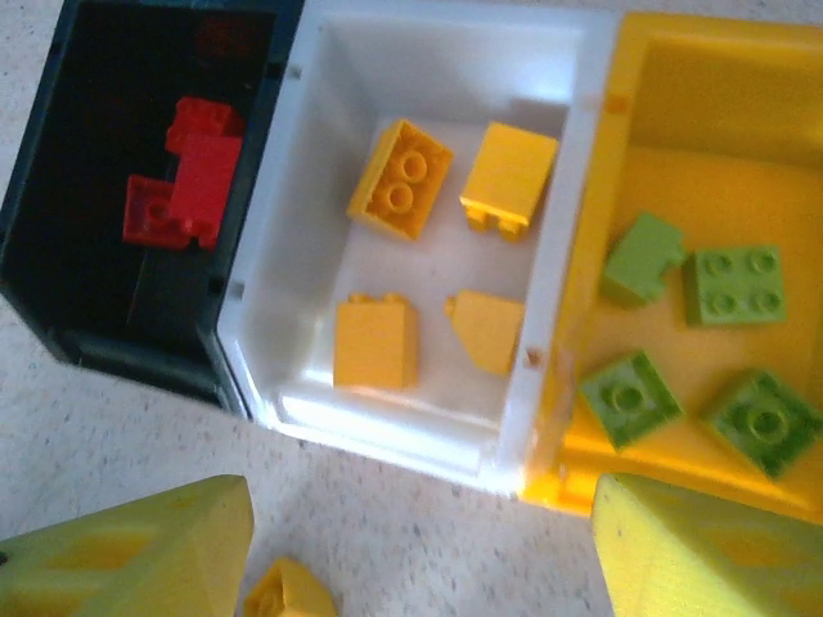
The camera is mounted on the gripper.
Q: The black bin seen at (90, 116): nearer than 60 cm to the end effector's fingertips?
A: yes
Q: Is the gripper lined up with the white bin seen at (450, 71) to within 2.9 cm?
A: no
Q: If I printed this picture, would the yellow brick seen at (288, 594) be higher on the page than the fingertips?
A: No.
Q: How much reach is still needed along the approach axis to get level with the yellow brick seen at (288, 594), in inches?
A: Roughly 3.1 in.
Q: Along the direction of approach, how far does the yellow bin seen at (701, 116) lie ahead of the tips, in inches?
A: Looks like 5.9 in.
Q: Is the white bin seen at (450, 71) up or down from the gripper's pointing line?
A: For pointing at the white bin seen at (450, 71), the required vertical shift in the gripper's own frame is up.
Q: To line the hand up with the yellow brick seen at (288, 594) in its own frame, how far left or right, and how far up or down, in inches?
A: The in-plane displacement from the gripper axis to the yellow brick seen at (288, 594) amounts to 2.3 in to the left and 5.6 in down.
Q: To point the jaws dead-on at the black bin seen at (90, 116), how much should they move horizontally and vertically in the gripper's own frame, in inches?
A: The sideways and vertical offset from the gripper's axis to the black bin seen at (90, 116) is 6.3 in to the left and 2.0 in up.
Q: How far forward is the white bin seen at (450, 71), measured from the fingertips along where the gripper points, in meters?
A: The white bin seen at (450, 71) is 0.171 m ahead.
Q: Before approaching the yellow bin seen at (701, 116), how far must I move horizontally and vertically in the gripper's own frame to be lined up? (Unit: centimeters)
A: In the tool frame, pointing the fingers straight at the yellow bin seen at (701, 116) calls for a shift of 11.4 cm to the right and 5.5 cm up.
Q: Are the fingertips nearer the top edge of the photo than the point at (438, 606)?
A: Yes.
